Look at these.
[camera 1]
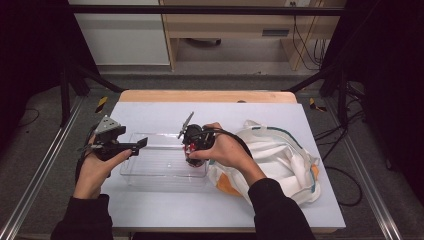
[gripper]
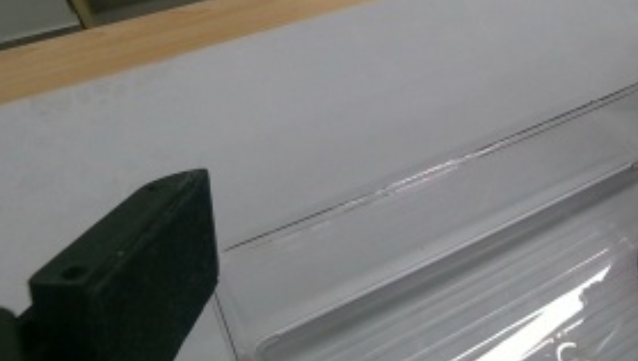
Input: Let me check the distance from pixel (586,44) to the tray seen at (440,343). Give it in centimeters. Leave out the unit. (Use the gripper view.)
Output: 26.6
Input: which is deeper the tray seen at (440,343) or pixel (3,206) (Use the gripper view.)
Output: pixel (3,206)
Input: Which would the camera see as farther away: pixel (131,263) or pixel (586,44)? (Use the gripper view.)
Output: pixel (586,44)
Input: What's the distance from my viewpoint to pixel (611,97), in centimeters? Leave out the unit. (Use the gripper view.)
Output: 31.7
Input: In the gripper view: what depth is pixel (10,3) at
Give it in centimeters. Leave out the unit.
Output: 124.7
